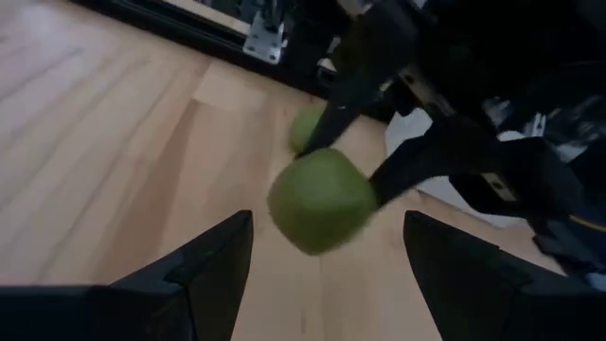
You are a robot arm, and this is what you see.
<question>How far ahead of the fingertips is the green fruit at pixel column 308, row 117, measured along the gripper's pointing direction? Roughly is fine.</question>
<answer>22 cm</answer>
